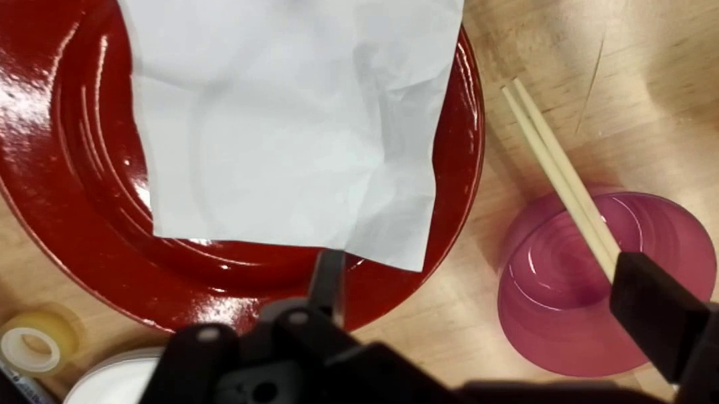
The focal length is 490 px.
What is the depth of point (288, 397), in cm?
11.5
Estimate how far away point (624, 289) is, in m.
0.153
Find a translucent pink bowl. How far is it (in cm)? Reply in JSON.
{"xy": [563, 330], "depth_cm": 31.3}
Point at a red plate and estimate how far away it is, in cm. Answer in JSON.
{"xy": [51, 51], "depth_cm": 24.2}
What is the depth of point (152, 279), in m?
0.295
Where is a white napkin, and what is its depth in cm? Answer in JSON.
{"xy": [292, 62], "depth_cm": 25.2}
